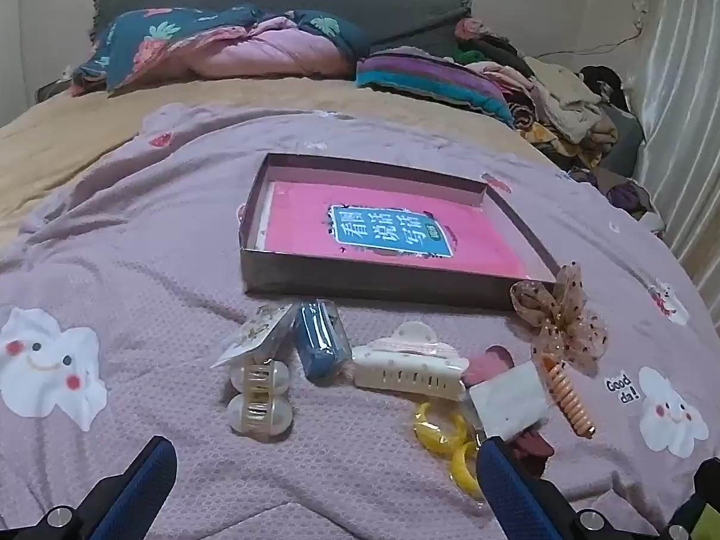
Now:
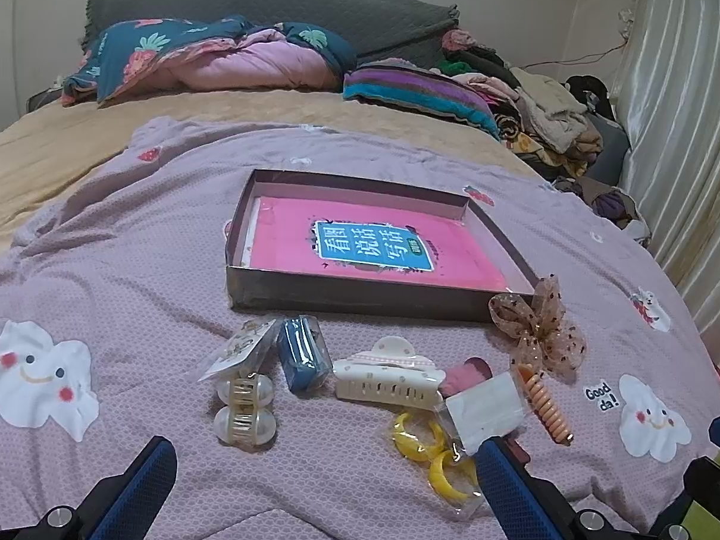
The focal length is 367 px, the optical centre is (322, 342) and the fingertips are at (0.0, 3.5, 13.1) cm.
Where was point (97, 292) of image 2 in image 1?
[107, 277]
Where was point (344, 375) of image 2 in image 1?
[364, 362]
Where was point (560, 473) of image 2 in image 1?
[582, 467]
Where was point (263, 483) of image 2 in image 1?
[279, 475]
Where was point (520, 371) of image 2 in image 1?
[544, 361]
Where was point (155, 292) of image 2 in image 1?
[166, 277]
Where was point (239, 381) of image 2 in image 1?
[254, 368]
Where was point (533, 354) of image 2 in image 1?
[555, 344]
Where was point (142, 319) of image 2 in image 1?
[153, 303]
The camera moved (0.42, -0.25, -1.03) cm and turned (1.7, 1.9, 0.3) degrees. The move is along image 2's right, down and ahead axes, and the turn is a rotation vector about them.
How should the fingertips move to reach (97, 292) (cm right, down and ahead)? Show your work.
Match in image 1: (107, 277)
Lens distortion: too large to triangulate
Depth ≈ 27.6 cm
Right of the camera ≈ -19.7 cm
Down from the camera ≈ -4.3 cm
Offset = (right, down, depth) - fingertips = (-19.7, -4.3, 27.6) - (0.0, 3.5, 13.1) = (-19.7, -7.8, 14.5) cm
Is that point where the fingertips would close? no
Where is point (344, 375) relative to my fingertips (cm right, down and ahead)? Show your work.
Match in image 1: (364, 362)
Lens distortion: small
Without the rotation = (364, 362) rotated by (-1.7, -1.9, -0.3) degrees = (352, 373)
Disparity in x = 352 - 344 = 8 px, too small to triangulate
Depth ≈ 24.0 cm
Right of the camera = (x - centre x) * depth / focal length = (344 - 322) * 24.0 / 367 = 1.4 cm
Down from the camera = (y - centre y) * depth / focal length = (375 - 342) * 24.0 / 367 = 2.2 cm
Offset = (right, down, depth) - fingertips = (1.4, 2.2, 24.0) - (0.0, 3.5, 13.1) = (1.4, -1.3, 10.9) cm
Is that point where the fingertips would close? no
